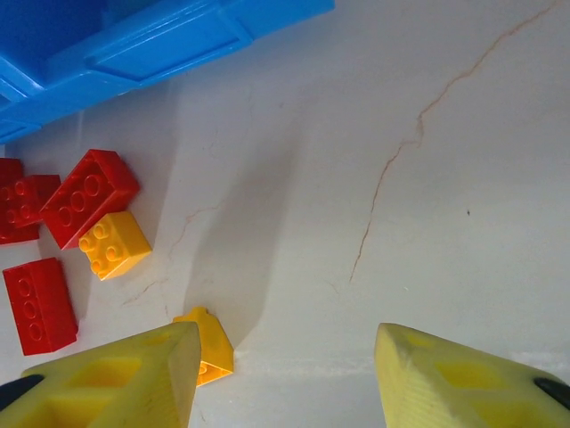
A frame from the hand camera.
**Question:** For the log: distance between point (158, 306) and point (29, 348)? Report lengths in centimeters. Number only.
**Answer:** 10.5

**Question:** For the log: distance between point (30, 223) and point (528, 316)? Report lengths in centimeters. Number only.
**Answer:** 29.9

**Question:** For the log: distance between point (132, 42) and point (52, 282)? Report lengths in centimeters. Number only.
**Answer:** 18.5

